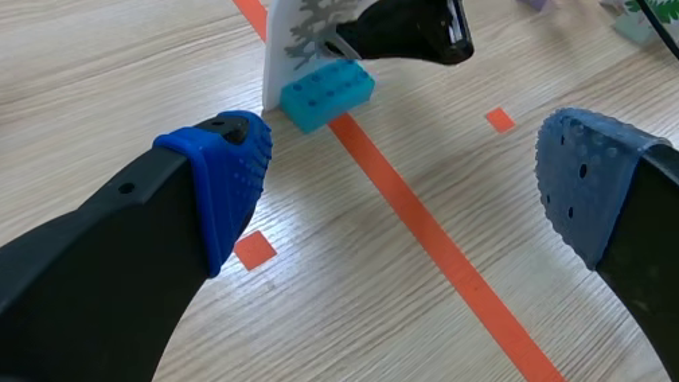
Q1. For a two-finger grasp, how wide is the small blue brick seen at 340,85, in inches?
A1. Probably around 1.4 in.

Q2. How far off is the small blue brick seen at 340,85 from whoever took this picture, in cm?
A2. Its depth is about 38.5 cm.

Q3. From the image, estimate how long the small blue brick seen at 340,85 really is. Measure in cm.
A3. Best guess, 6.7 cm.

